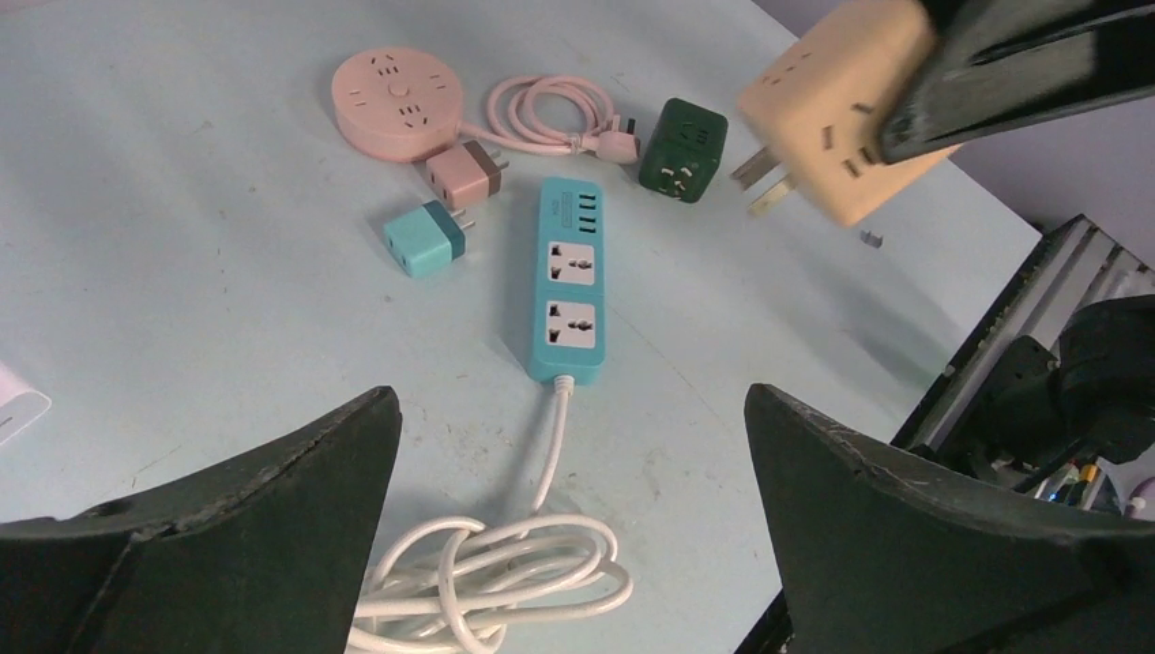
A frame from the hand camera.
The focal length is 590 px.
> From the camera's view, which side of the strip faces away from the round pink socket, right or left, so a sideways reach there won't hit the round pink socket?
right
> If the teal adapter at 425,236 were exchanged with the dark green cube at 684,150, would the teal adapter at 425,236 have to travel leftward in the camera's view?
no
> Which way would a fan aimed from the pink-brown adapter at 463,173 at the dark green cube at 684,150 push the air, right or left as seen by the camera?
right
> Name the side of the round pink socket where the strip isn't, left or right.
left
